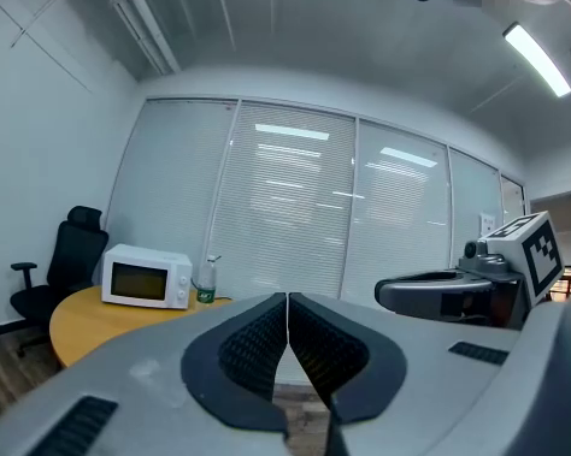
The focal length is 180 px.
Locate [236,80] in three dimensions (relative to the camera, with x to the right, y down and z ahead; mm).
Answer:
(-457, -1370, 1334)

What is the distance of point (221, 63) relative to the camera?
1331mm

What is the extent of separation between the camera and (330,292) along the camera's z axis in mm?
1315

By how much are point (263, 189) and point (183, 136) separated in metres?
0.883

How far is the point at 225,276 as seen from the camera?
4.290 ft

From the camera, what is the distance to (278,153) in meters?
1.354

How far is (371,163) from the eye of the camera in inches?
53.54

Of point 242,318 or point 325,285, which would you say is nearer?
point 242,318

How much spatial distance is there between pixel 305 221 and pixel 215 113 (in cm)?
123.2

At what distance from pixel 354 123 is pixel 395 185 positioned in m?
0.644

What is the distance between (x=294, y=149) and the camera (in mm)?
1357

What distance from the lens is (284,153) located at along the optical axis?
1.355 metres

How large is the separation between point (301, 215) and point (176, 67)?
77.44 inches

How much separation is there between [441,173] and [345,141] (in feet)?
3.333

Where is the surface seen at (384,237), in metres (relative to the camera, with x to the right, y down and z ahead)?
(0.780, 0.088, 1.342)

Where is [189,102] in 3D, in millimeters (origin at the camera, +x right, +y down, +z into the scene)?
(-908, -1161, 1348)

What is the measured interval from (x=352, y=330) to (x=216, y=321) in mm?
59

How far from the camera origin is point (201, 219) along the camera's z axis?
4.351 feet

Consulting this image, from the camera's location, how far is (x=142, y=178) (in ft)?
4.342

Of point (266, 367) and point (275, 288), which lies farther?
point (275, 288)

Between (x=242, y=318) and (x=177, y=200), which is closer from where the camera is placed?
(x=242, y=318)
